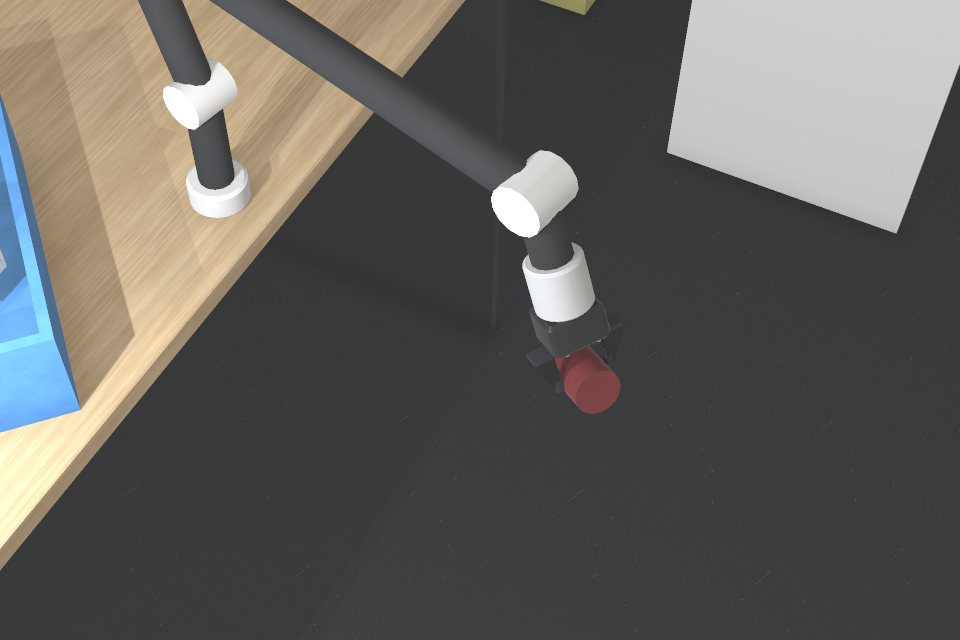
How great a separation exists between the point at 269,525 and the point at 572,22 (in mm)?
1444

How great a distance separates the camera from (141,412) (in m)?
2.46

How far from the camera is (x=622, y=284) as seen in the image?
104.98 inches

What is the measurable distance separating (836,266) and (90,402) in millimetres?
1704

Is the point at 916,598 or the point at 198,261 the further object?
the point at 916,598

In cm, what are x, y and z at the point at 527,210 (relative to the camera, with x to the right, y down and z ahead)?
(4.2, -9.6, 119.9)

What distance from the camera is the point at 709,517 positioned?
2344mm

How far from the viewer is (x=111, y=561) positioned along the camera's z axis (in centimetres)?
227.7

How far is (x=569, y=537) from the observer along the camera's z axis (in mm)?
2317

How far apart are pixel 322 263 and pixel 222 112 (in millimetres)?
1198

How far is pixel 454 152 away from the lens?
4.033ft

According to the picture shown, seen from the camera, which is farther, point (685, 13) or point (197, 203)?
point (685, 13)

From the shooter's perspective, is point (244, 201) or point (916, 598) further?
point (916, 598)

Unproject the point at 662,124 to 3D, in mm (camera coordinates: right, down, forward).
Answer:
(393, -420, 2948)

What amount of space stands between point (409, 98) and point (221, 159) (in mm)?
369

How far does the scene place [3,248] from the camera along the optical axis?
154.8 cm

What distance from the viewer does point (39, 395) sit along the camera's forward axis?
137.5cm

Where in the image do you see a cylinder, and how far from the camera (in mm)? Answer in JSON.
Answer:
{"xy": [588, 380], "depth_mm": 1316}
